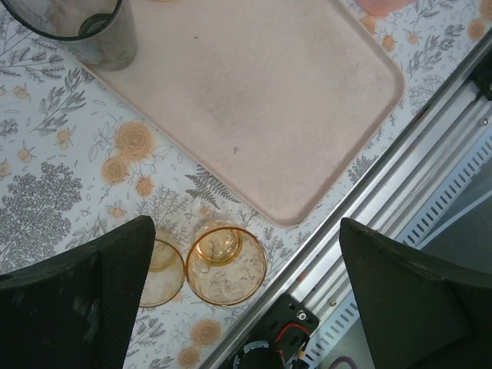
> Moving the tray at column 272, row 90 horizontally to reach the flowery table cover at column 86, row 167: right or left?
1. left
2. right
1. left
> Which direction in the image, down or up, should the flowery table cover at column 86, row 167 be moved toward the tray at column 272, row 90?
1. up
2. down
1. up
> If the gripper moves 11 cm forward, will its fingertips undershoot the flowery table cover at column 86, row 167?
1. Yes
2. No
1. Yes
